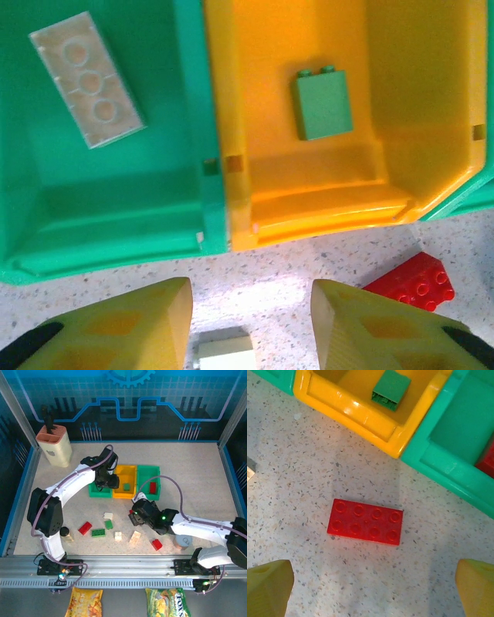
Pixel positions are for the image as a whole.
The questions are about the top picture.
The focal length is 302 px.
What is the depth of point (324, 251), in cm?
22.1
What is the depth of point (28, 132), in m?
0.18
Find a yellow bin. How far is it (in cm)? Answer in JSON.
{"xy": [308, 200], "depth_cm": 18.0}
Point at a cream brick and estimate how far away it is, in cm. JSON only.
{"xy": [86, 91], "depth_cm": 16.0}
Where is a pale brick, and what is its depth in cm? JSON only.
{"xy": [224, 353], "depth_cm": 20.6}
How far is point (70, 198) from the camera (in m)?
0.19
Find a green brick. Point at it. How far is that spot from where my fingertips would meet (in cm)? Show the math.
Where the fingertips would meet: at (250, 294), depth ~ 9.3 cm
Green brick: at (322, 102), depth ~ 18.4 cm
Ahead = object depth - fingertip depth = 18.4 - 9.3 = 9.1 cm
Right of the fingertips ~ 4.5 cm
Down from the fingertips ~ -8.4 cm
Total distance = sqrt(ahead**2 + right**2 + down**2) = sqrt(9.1**2 + 4.5**2 + (-8.4)**2) = 13.2 cm
